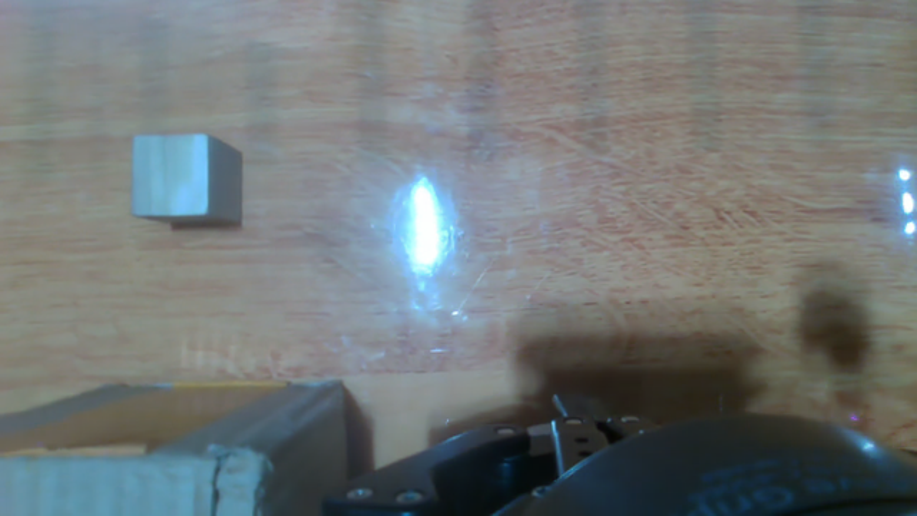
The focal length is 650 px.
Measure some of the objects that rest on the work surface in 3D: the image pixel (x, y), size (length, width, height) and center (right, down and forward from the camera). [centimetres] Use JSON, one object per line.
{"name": "silver metal cube", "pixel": [192, 179], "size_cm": [3.1, 3.0, 3.0], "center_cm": [-10.2, -2.8, 25.2]}

